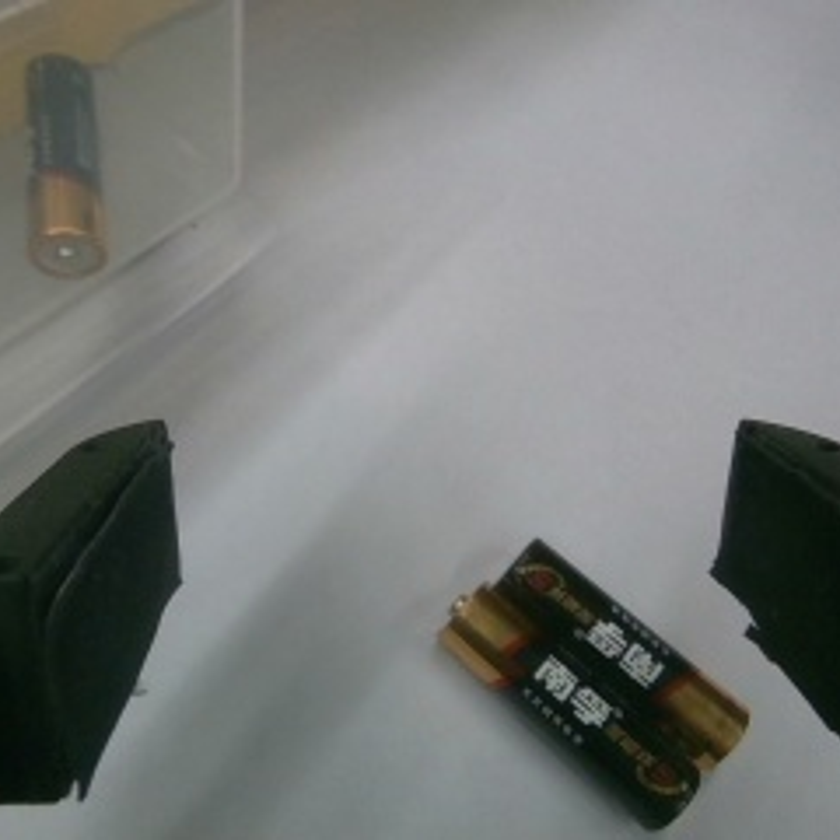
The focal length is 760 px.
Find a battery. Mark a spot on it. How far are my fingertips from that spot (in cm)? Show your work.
Where the fingertips would meet: at (439, 470), depth ≈ 11.4 cm
Battery: at (68, 218), depth ≈ 13.7 cm
Forward = object depth − fingertip depth = 13.7 − 11.4 = 2.3 cm
Right of the fingertips ≈ -6.5 cm
Down from the fingertips ≈ -4.4 cm
Distance = √(forward² + right² + down²) = √(2.3² + (-6.5)² + (-4.4)²) = 8.2 cm
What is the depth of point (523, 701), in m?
0.14
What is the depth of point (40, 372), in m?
0.16
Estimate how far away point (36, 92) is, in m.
0.15
